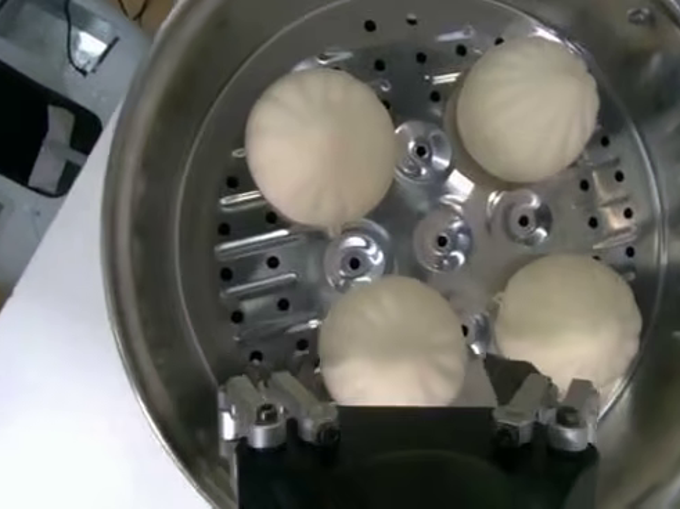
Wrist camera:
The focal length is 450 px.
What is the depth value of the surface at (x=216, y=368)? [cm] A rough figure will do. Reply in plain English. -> From the lens, the surface at (x=216, y=368) is about 24 centimetres away.
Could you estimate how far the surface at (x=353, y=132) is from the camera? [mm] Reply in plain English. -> Seen from the camera, the surface at (x=353, y=132) lies at a depth of 204 millimetres.
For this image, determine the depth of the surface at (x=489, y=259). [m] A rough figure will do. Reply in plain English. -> The z-distance from the camera to the surface at (x=489, y=259) is 0.25 metres.
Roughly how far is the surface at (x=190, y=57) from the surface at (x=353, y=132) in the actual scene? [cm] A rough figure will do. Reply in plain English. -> Measured in 3D, the distance from the surface at (x=190, y=57) to the surface at (x=353, y=132) is 7 centimetres.
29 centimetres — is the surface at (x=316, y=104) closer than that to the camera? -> Yes
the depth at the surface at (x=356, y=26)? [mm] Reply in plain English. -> The surface at (x=356, y=26) lies at roughly 251 millimetres from the camera.
